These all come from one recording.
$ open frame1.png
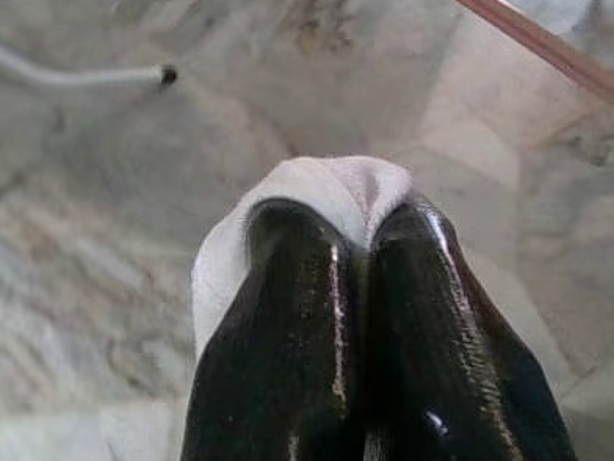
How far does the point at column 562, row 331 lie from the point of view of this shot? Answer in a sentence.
It's 85 cm away.
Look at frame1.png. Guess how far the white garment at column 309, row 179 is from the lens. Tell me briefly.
Roughly 9 cm.
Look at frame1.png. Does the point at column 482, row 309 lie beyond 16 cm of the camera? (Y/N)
N.
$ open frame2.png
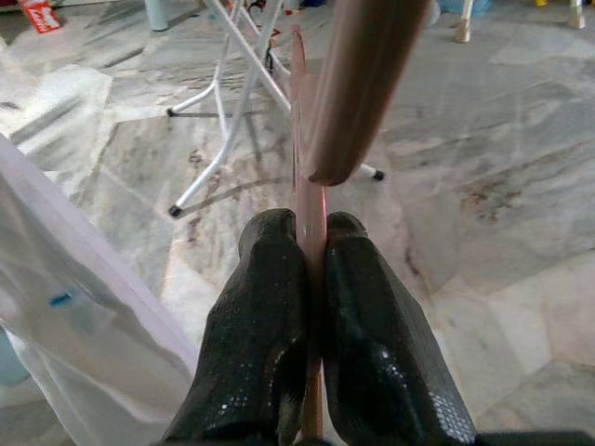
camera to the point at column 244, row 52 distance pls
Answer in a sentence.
That's 80 cm.
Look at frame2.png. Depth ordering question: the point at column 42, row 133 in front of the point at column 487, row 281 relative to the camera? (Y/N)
N.
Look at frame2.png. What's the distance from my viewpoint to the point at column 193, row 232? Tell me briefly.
About 97 cm.
